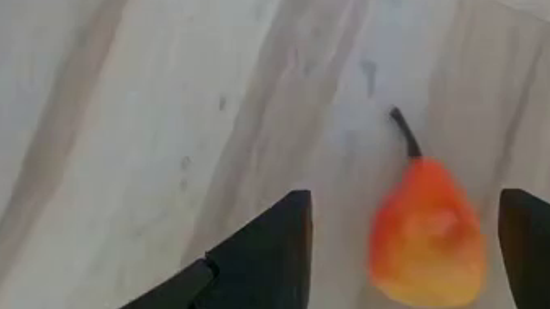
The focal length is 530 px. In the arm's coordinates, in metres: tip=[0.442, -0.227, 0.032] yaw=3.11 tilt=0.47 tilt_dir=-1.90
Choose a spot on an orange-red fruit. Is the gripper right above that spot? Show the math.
Orange-red fruit: at (427, 239)
Going straight down, the gripper lands at: (387, 202)
Offset right in the image ≈ 0.007 m
Offset up in the image ≈ -0.008 m
Image right, in the arm's axes = (cos(yaw), sin(yaw)) = (cos(3.11), sin(3.11)) = (-1.000, 0.032)
Image up, in the arm's axes = (-sin(yaw), cos(yaw)) = (-0.032, -1.000)
Move = offset right × image right + offset up × image up = 0.007 × (-1.000, 0.032) + (-0.008) × (-0.032, -1.000) = (-0.007, 0.008) m
Target = tip + move = (0.442, -0.227) + (-0.007, 0.008) = (0.435, -0.219) m
Length of the move = √((-0.007)² + 0.008²) = 0.011 m
Lined up (within 0.02 m)? 0.011 < 0.02, so yes
